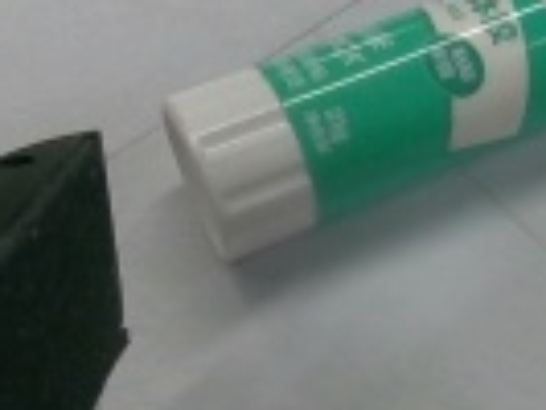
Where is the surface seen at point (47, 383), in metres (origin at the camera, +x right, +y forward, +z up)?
(-0.022, 0.090, -0.018)

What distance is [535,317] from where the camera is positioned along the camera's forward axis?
0.132 m

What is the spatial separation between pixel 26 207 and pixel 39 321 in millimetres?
11

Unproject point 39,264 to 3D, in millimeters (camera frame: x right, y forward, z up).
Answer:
(-22, 88, -6)

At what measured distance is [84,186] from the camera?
10.0 centimetres

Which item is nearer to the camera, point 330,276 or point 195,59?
point 330,276

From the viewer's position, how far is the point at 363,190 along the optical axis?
130 mm

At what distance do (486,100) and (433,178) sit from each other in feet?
0.066

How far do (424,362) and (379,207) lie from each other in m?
0.028

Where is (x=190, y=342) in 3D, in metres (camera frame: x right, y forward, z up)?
(-0.012, 0.133, -0.021)

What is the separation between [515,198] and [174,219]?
5.5 cm

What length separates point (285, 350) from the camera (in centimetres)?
13.2

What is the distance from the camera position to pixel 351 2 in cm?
16.6

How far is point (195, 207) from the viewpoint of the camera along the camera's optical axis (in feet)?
0.476

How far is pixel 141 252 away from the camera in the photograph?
0.464ft

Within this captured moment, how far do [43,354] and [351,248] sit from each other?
0.204 ft

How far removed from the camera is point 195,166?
4.98 inches

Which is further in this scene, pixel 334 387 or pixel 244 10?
pixel 244 10

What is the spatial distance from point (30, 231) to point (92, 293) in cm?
1.7

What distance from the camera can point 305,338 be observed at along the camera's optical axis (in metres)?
0.132
